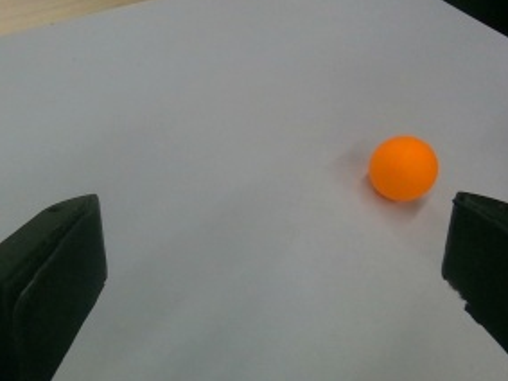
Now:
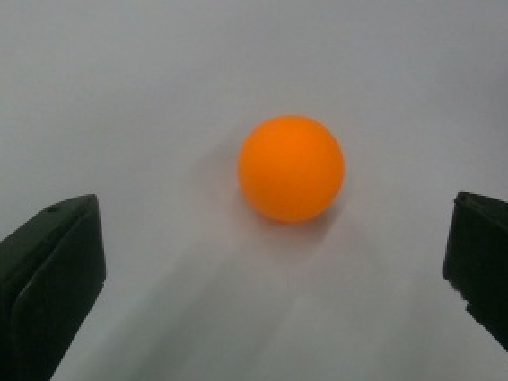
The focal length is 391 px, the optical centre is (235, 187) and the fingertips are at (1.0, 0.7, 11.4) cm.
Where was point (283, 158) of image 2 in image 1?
[403, 159]
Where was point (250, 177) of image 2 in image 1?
[377, 169]
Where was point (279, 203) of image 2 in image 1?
[396, 186]
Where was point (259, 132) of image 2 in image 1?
[387, 143]
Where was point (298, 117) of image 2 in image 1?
[411, 137]
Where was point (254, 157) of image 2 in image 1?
[383, 157]
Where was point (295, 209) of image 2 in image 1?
[403, 192]
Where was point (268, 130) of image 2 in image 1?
[393, 142]
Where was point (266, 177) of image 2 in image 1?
[391, 169]
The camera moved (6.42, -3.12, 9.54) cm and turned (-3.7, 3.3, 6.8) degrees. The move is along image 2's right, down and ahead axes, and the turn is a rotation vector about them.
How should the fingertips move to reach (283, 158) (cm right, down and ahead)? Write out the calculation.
In image 1: (403, 159)
Lens distortion: small
With the camera's turn undone = (403, 159) rotated by (3.7, -3.3, -6.8) degrees = (372, 116)
Parallax in x = 372 - 283 = 89 px
Pixels from centre = 372 - 235 = 137 px
Depth = (focal length * move right - pixels from centre * move ahead) / parallax = (391 * 6.42 - 137 * 9.54) / 89 = (2510.22 - 1306.98) / 89 = 1203.24 / 89 = 13.5 cm
Right of the camera = (x - centre x) * depth / focal length = (283 - 235) * 13.5 / 391 = 1.7 cm
Down from the camera = (y - centre y) * depth / focal length = (158 - 187) * 13.5 / 391 = -1.0 cm
Offset = (right, down, depth) - fingertips = (1.7, -1.0, 13.5) - (1.0, 0.7, 11.4) = (0.7, -1.7, 2.1) cm
Between the fingers? no
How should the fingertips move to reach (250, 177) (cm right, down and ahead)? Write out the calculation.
In image 1: (377, 169)
Lens distortion: small
With the camera's turn undone = (377, 169) rotated by (3.7, -3.3, -6.8) degrees = (348, 129)
Parallax in x = 348 - 250 = 98 px
Pixels from centre = 348 - 235 = 113 px
Depth = (focal length * move right - pixels from centre * move ahead) / parallax = (391 * 6.42 - 113 * 9.54) / 98 = (2510.22 - 1078.02) / 98 = 1432.2 / 98 = 14.6 cm
Right of the camera = (x - centre x) * depth / focal length = (250 - 235) * 14.6 / 391 = 0.6 cm
Down from the camera = (y - centre y) * depth / focal length = (177 - 187) * 14.6 / 391 = -0.4 cm
Offset = (right, down, depth) - fingertips = (0.6, -0.4, 14.6) - (1.0, 0.7, 11.4) = (-0.4, -1.1, 3.2) cm
Between the fingers? no
